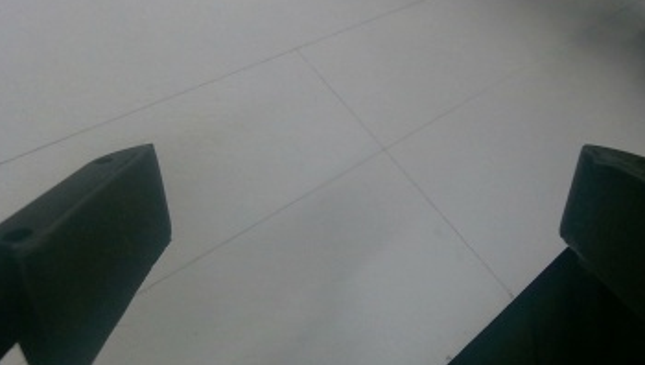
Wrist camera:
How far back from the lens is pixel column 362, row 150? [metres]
Roughly 0.236 m from the viewpoint.
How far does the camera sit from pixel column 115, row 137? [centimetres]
The camera is 21.6 cm from pixel column 115, row 137.
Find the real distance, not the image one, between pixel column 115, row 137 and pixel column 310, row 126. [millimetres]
Roughly 105 mm.
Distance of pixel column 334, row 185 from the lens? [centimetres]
The depth is 22.1 cm.
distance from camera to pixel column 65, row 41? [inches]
About 9.6 in from the camera.
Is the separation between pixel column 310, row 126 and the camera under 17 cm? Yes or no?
no
